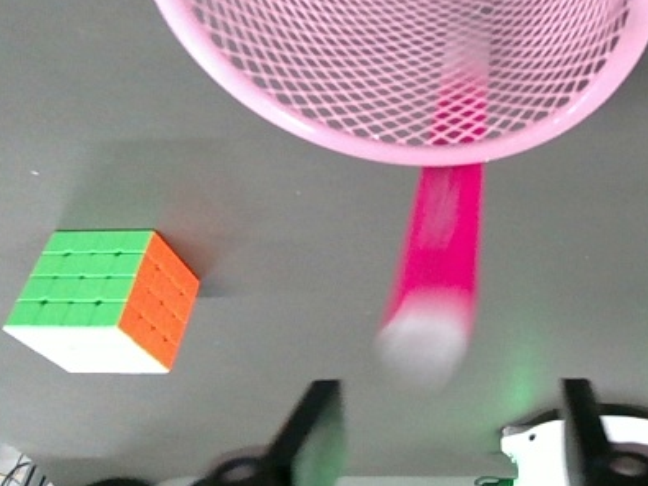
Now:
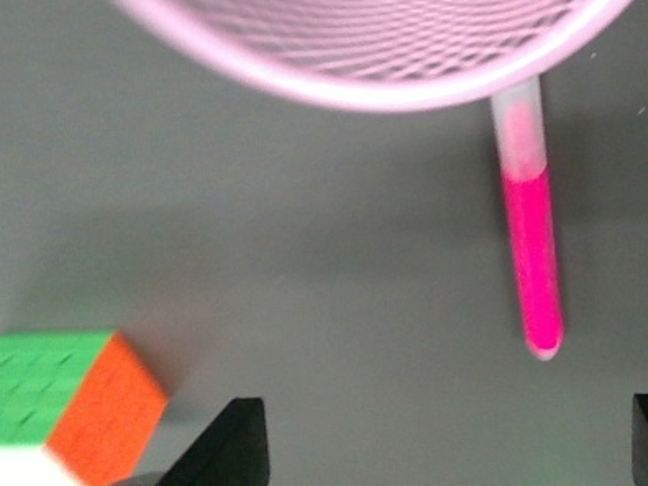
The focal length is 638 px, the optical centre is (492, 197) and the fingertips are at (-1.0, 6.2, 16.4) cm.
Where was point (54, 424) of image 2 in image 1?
[122, 309]
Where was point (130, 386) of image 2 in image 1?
[171, 274]
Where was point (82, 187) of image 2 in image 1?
[125, 123]
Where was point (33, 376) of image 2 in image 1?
[94, 268]
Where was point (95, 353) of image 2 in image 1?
[142, 250]
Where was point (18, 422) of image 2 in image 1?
[92, 306]
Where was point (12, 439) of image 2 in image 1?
[91, 321]
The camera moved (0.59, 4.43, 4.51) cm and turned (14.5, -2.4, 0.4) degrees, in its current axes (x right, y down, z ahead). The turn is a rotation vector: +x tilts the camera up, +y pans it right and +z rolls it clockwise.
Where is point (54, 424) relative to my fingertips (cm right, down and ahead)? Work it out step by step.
In image 1: (122, 309)
Lens distortion: small
Without the rotation = (122, 309) rotated by (-14.5, 2.4, -0.4) degrees = (130, 485)
Parallax in x = 130 - 54 = 76 px
Pixels from centre = 130 - 492 = -362 px
Depth = (focal length × move right - pixels from centre × move ahead) / parallax = (638 × 0.59 - (-362) × 4.51) / 76 = (376.42 - (-1632.62)) / 76 = 2009.04 / 76 = 26.4 cm
Right of the camera ≈ -18.3 cm
Down from the camera ≈ 9.5 cm
Offset = (right, down, depth) - fingertips = (-18.3, 9.5, 26.4) - (-1.0, 6.2, 16.4) = (-17.3, 3.3, 10.0) cm
Would closing now pinch that exact spot? no
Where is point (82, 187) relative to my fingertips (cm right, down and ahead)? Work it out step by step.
In image 1: (125, 123)
Lens distortion: small
Without the rotation = (125, 123) rotated by (-14.5, 2.4, -0.4) degrees = (159, 288)
Parallax in y = 288 - 187 = 101 px
Pixels from centre = 288 - 197 = 91 px
Depth = (focal length × move down - pixels from centre × move ahead) / parallax = (638 × 4.43 - 91 × 4.51) / 101 = (2826.34 - 410.41) / 101 = 2415.93 / 101 = 23.9 cm
Right of the camera ≈ -15.5 cm
Down from the camera ≈ -0.4 cm
Offset = (right, down, depth) - fingertips = (-15.5, -0.4, 23.9) - (-1.0, 6.2, 16.4) = (-14.5, -6.6, 7.5) cm
Would closing now pinch that exact spot? no
